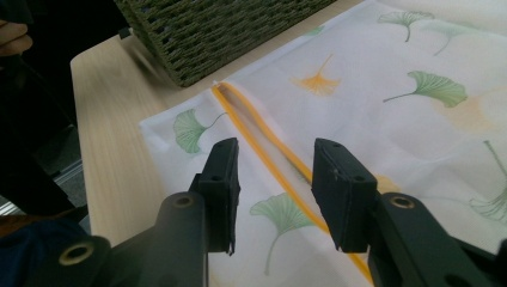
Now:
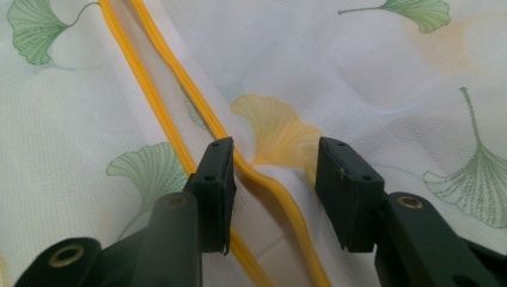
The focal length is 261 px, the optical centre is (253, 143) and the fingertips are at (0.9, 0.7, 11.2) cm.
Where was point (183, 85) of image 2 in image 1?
[288, 157]
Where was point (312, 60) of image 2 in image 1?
[371, 133]
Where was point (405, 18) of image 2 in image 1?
[433, 99]
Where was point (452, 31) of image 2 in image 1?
[470, 104]
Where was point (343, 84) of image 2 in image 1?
[396, 146]
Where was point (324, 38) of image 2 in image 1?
[377, 118]
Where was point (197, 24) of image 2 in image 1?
[290, 119]
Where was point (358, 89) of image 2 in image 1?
[407, 148]
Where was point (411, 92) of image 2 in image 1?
[447, 147]
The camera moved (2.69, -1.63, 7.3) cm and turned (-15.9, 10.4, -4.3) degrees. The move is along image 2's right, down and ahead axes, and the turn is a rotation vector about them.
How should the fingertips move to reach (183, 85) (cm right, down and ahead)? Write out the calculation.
Match in image 1: (288, 157)
Lens distortion: small
With the camera's turn undone = (288, 157) rotated by (15.9, -10.4, 4.3) degrees = (242, 84)
Parallax in x = 242 - 183 = 59 px
Pixels from centre = 242 - 253 = -11 px
Depth = (focal length * move right - pixels from centre * move ahead) / parallax = (261 * 2.69 - (-11) * 7.3) / 59 = (702.09 - (-80.3)) / 59 = 782.39 / 59 = 13.3 cm
Right of the camera = (x - centre x) * depth / focal length = (183 - 253) * 13.3 / 261 = -3.6 cm
Down from the camera = (y - centre y) * depth / focal length = (85 - 143) * 13.3 / 261 = -3.0 cm
Offset = (right, down, depth) - fingertips = (-3.6, -3.0, 13.3) - (0.9, 0.7, 11.2) = (-4.5, -3.7, 2.1) cm
Would the fingertips close on that exact spot? no
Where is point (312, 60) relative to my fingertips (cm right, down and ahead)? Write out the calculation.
Match in image 1: (371, 133)
Lens distortion: small, but the shift is too small to rely on once the turn is undone
Depth ≈ 13.4 cm
Right of the camera = (x - centre x) * depth / focal length = (312 - 253) * 13.4 / 261 = 3.0 cm
Down from the camera = (y - centre y) * depth / focal length = (60 - 143) * 13.4 / 261 = -4.3 cm
Offset = (right, down, depth) - fingertips = (3.0, -4.3, 13.4) - (0.9, 0.7, 11.2) = (2.1, -5.0, 2.2) cm
Would the fingertips close on that exact spot? no
